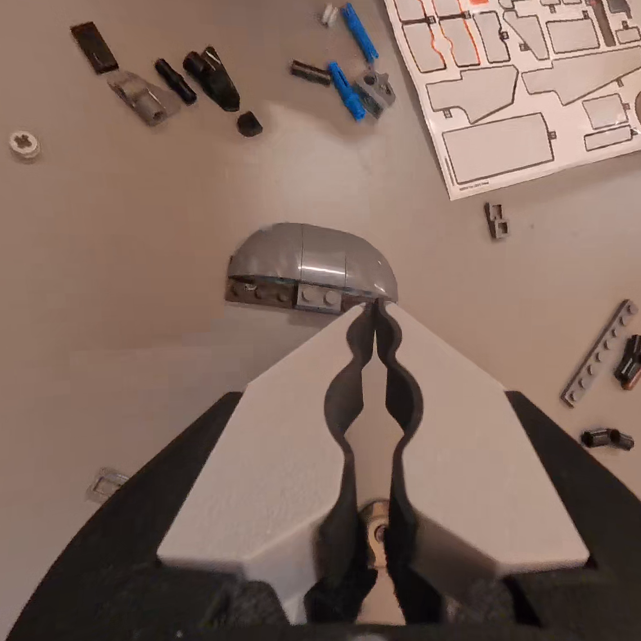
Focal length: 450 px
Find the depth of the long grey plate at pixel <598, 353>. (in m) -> 0.196 meters
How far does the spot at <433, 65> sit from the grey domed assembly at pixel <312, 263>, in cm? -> 11.4 centimeters
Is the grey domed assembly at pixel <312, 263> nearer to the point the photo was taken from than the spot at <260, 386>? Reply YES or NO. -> NO
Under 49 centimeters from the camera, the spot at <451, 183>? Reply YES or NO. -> YES
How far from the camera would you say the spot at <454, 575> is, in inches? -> 2.6 inches
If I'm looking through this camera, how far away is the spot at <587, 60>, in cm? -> 22.6 centimeters
